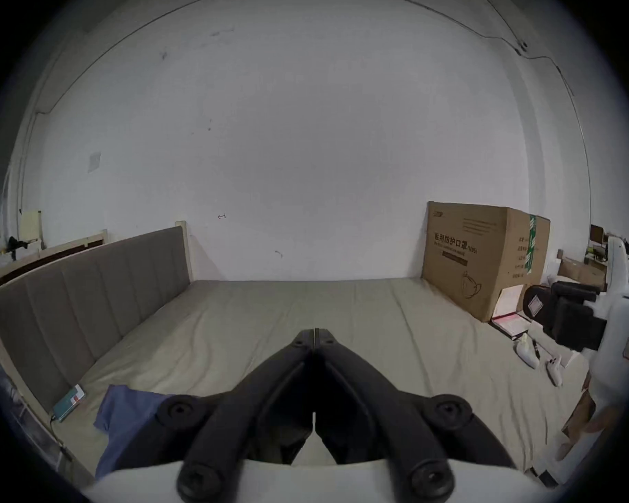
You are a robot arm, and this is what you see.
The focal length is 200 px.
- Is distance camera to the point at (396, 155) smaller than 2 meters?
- Yes
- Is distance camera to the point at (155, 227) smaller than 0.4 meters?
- No
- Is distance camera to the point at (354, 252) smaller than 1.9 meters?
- Yes
